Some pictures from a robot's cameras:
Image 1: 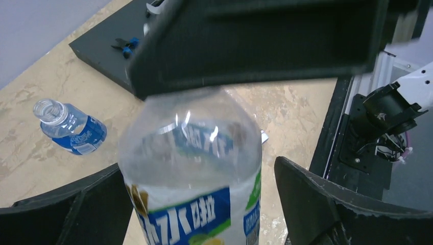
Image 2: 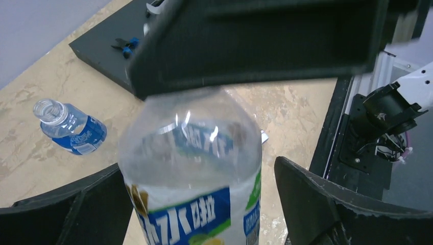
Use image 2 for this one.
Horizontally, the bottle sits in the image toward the left.
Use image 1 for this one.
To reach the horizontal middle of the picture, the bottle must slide right.
